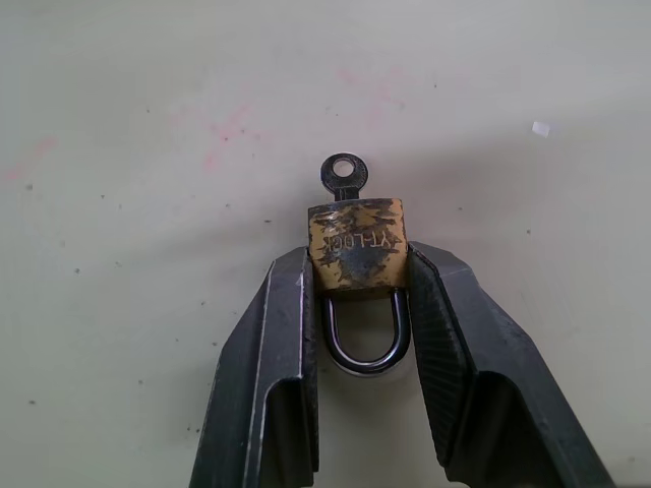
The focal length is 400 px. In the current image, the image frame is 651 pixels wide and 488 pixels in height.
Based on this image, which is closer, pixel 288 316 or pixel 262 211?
pixel 288 316

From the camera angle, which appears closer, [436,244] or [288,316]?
[288,316]

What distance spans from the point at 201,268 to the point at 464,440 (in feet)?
0.252

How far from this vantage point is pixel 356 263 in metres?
0.093

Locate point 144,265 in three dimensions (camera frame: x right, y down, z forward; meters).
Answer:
(-0.049, 0.006, 0.111)

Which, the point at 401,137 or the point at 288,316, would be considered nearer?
the point at 288,316

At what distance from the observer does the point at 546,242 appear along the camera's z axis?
0.356 ft

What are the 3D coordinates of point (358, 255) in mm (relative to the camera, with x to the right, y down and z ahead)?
(9, 3, 93)

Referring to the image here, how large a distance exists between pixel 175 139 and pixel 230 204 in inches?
1.17

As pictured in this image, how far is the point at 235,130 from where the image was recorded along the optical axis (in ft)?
0.414

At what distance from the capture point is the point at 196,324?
106 millimetres

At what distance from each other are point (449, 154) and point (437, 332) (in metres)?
0.068

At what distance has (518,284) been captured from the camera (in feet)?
0.345

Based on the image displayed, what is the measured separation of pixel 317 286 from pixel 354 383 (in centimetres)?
2.6

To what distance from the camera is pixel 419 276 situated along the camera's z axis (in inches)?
3.21

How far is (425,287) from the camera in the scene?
0.078m

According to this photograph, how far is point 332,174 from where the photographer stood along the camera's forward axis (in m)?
0.110

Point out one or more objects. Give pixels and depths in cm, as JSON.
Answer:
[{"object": "brass padlock", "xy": [358, 245], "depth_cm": 9.4}]
